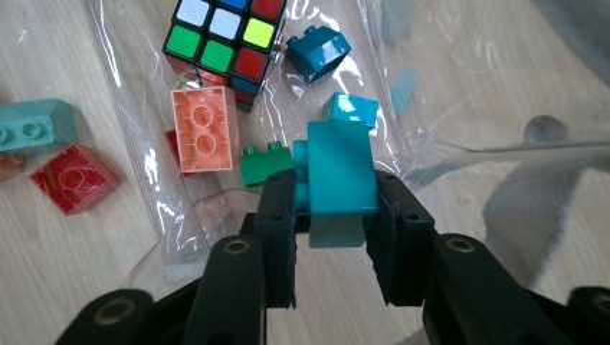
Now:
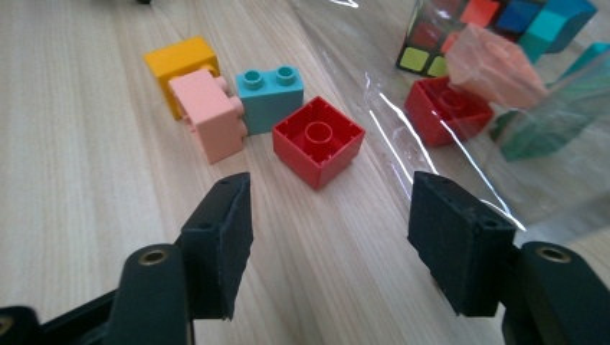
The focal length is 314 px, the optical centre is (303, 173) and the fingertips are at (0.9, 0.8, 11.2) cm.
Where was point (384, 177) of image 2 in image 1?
[145, 198]
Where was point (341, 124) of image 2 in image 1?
[91, 172]
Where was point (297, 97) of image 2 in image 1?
[51, 145]
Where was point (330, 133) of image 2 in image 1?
[82, 179]
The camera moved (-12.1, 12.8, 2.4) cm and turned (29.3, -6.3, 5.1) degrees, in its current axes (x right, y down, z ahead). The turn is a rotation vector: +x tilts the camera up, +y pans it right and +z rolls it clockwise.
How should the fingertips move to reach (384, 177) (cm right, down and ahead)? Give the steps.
Same point in image 1: (145, 198)
Lens distortion: small
Corrected for the turn = (145, 198) rotated by (-29.3, 6.3, -5.1) degrees = (170, 393)
Disparity in y = 393 - 177 = 216 px
Pixels from centre = 393 - 173 = 220 px
Depth = (focal length × move down - pixels from centre × move ahead) / disparity = (314 × 12.8 - 220 × 2.4) / 216 = (4019.2 - 528) / 216 = 3491.2 / 216 = 16.2 cm
Right of the camera = (x - centre x) × depth / focal length = (384 - 303) × 16.2 / 314 = 4.2 cm
Down from the camera = (y - centre y) × depth / focal length = (177 - 173) × 16.2 / 314 = 0.2 cm
Offset = (right, down, depth) - fingertips = (4.2, 0.2, 16.2) - (0.9, 0.8, 11.2) = (3.3, -0.6, 5.0) cm
Between the fingers? no
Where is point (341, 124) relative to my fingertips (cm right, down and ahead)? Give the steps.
Same point in image 1: (91, 172)
Lens distortion: small
Corrected for the turn = (91, 172) rotated by (-29.3, 6.3, -5.1) degrees = (119, 362)
Disparity in y = 362 - 124 = 238 px
Pixels from centre = 362 - 173 = 189 px
Depth = (focal length × move down - pixels from centre × move ahead) / disparity = (314 × 12.8 - 189 × 2.4) / 238 = (4019.2 - 453.6) / 238 = 3565.6 / 238 = 15.0 cm
Right of the camera = (x - centre x) × depth / focal length = (341 - 303) × 15.0 / 314 = 1.8 cm
Down from the camera = (y - centre y) × depth / focal length = (124 - 173) × 15.0 / 314 = -2.3 cm
Offset = (right, down, depth) - fingertips = (1.8, -2.3, 15.0) - (0.9, 0.8, 11.2) = (0.9, -3.1, 3.8) cm
Between the fingers? no
